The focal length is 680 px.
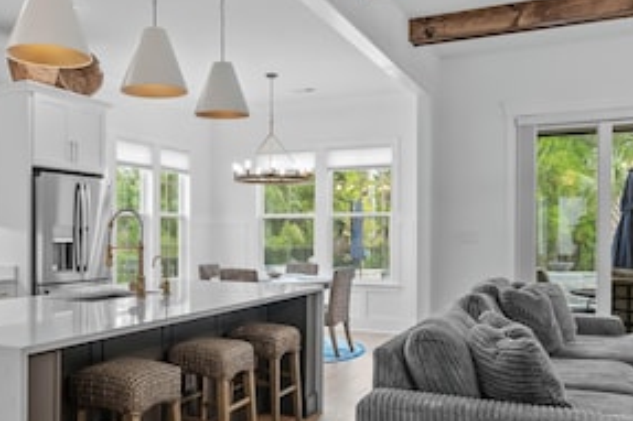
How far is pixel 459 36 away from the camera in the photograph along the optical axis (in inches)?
235

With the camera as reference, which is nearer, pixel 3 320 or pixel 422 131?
pixel 3 320

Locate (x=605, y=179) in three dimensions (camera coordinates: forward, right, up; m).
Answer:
(6.49, 2.53, 0.26)

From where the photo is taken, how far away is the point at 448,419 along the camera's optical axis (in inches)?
99.4

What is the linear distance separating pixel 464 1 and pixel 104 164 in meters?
3.29

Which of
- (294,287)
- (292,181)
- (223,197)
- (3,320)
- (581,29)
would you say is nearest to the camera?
(3,320)

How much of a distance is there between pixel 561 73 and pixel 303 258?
3724mm

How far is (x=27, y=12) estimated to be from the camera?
8.57 feet

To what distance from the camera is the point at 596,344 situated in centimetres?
465

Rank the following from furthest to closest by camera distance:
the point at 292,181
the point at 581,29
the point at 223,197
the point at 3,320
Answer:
the point at 223,197 > the point at 292,181 > the point at 581,29 > the point at 3,320

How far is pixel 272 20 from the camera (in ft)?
17.3

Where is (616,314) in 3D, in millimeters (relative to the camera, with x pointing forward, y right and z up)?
(6487, 2638, -940)

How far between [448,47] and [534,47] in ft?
2.54

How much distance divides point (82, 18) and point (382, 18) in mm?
2249

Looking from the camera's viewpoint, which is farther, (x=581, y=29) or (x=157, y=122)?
(x=157, y=122)

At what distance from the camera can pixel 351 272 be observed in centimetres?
666

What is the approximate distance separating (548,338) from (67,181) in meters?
3.69

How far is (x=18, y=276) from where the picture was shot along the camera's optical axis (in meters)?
4.97

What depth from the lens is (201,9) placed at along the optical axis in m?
4.92

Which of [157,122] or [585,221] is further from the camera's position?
[157,122]

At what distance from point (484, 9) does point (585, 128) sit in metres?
1.63

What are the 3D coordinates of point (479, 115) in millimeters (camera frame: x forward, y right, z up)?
(6911, 1535, 907)

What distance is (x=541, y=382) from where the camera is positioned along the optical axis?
2.55 meters
